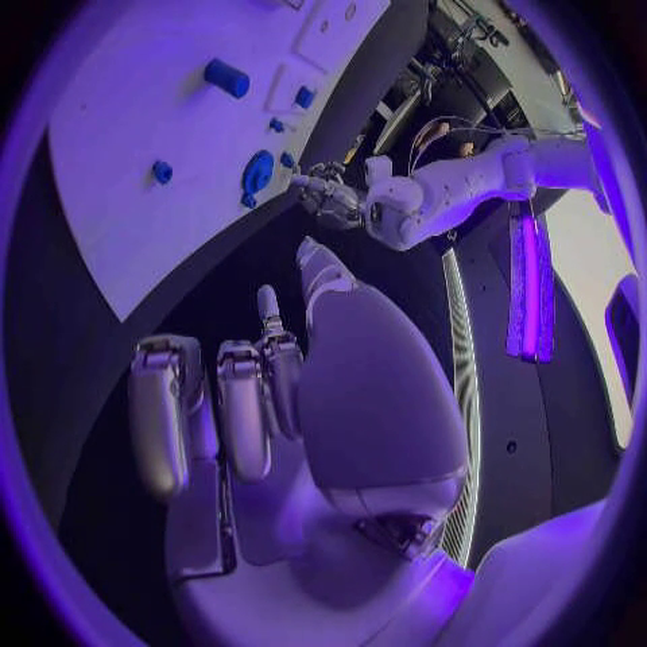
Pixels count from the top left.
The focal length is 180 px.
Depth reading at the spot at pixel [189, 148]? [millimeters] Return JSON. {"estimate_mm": 107}
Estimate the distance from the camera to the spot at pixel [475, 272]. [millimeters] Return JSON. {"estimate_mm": 1656}
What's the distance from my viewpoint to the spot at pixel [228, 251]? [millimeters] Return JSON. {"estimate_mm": 344}
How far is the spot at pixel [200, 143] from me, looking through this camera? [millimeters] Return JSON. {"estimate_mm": 114}
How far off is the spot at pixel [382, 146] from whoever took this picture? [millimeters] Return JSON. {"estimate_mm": 1257}
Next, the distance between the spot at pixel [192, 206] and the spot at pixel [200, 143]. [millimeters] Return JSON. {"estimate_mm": 67}
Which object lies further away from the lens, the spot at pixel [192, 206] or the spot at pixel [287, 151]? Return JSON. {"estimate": "spot at pixel [287, 151]"}
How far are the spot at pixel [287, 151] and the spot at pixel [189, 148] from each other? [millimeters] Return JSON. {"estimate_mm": 213}
